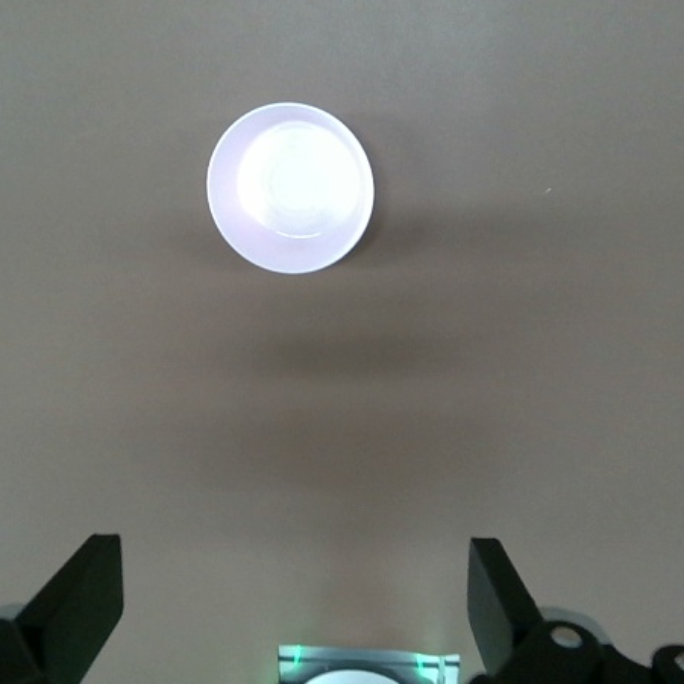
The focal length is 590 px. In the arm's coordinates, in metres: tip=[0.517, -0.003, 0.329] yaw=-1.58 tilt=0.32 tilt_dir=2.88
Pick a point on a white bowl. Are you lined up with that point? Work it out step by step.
White bowl: at (288, 176)
Going straight down, the gripper lands at: (354, 245)
Offset right in the image: about -0.051 m
Offset up in the image: about 0.055 m
Image right, in the arm's axes = (cos(yaw), sin(yaw)) = (cos(-1.58), sin(-1.58)) = (-0.009, -1.000)
Image up, in the arm's axes = (-sin(yaw), cos(yaw)) = (1.000, -0.009)
Move = offset right * image right + offset up * image up = -0.051 * (-0.009, -1.000) + 0.055 * (1.000, -0.009) = (0.055, 0.051) m
Target = tip + move = (0.517, -0.003) + (0.055, 0.051) = (0.572, 0.048) m
Distance to move = sqrt(0.055^2 + 0.051^2) = 0.075 m
Lined up (within 0.02 m)? 0.075 >= 0.02, so no
